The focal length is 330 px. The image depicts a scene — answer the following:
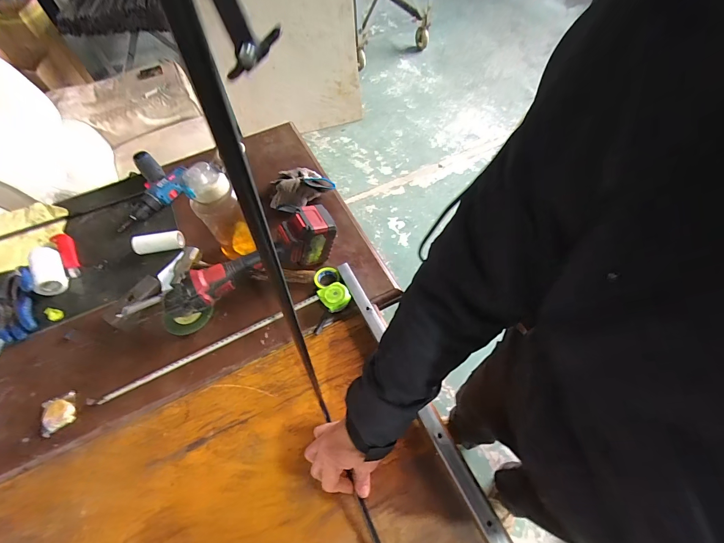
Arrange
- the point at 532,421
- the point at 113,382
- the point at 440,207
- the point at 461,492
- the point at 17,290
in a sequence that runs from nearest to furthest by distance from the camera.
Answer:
1. the point at 532,421
2. the point at 461,492
3. the point at 113,382
4. the point at 17,290
5. the point at 440,207

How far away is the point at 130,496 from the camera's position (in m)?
0.551

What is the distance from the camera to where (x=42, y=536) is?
1.747ft

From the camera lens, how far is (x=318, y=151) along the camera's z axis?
2.259 m

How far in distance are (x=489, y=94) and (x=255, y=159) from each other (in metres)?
2.055

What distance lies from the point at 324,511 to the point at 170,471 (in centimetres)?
27.2

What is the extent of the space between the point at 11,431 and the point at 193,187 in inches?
22.19

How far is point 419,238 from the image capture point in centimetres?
172.9

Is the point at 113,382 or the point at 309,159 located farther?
the point at 309,159

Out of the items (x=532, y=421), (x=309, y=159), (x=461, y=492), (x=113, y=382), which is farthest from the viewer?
(x=309, y=159)

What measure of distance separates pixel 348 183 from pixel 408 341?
1686mm

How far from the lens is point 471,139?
2.115 m

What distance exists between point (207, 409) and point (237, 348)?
0.120 metres

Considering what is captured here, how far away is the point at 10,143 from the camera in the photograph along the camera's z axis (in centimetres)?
107.2

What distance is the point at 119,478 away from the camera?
22.34 inches

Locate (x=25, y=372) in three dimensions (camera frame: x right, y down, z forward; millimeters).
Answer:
(-680, 204, 671)

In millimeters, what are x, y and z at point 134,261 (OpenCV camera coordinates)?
(-564, -24, 823)

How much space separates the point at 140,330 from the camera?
706 mm

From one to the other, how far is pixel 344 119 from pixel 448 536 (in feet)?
7.848

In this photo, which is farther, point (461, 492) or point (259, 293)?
point (259, 293)

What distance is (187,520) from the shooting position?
0.531 meters

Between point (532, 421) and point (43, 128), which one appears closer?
point (532, 421)

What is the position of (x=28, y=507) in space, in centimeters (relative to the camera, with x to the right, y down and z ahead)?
(-55.4, 39.3, 55.2)
